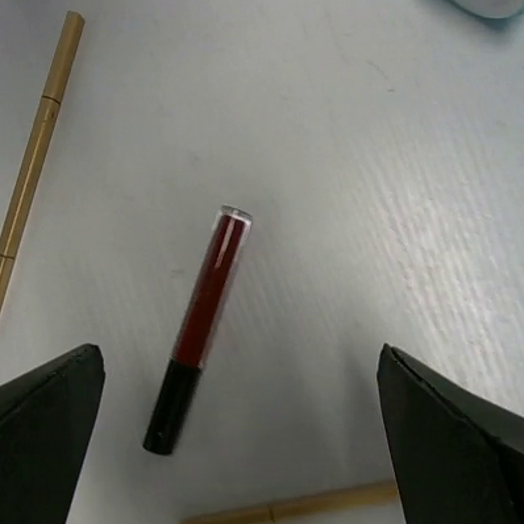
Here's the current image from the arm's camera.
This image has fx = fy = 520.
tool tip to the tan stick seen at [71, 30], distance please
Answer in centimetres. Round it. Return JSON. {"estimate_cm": 18}
